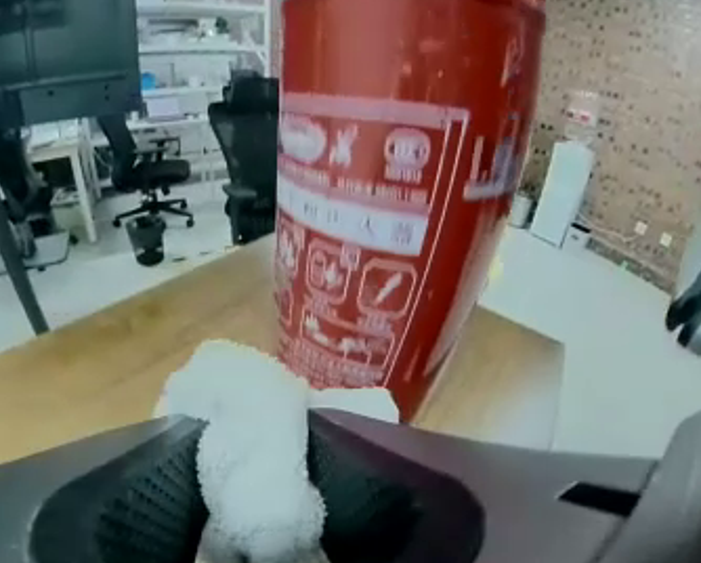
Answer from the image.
<question>Quick one: depth of the cloth seen at x=259, y=486? In centimetres, please.</question>
<answer>7.5 centimetres.</answer>
<question>Quick one: depth of the extinguisher seen at x=406, y=181? In centimetres, please.</question>
<answer>11.5 centimetres.</answer>
<question>Quick one: depth of the spot at pixel x=9, y=53? In centimetres, please.</question>
<answer>34.5 centimetres.</answer>
<question>Quick one: depth of the spot at pixel x=275, y=97? In centimetres, please.</question>
<answer>138.8 centimetres.</answer>
